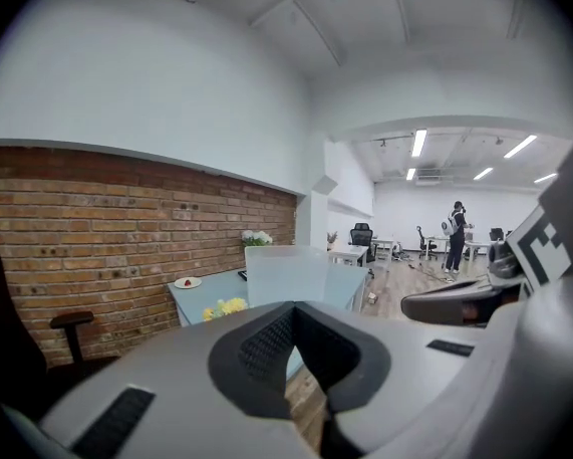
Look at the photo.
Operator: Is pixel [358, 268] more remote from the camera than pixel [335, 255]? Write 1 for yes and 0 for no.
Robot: 0
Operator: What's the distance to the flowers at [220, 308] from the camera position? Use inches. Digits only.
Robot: 17.8
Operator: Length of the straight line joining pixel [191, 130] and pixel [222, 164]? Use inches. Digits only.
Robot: 10.2
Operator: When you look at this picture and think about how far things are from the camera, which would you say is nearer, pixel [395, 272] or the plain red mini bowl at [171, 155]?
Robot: Can't see any plain red mini bowl
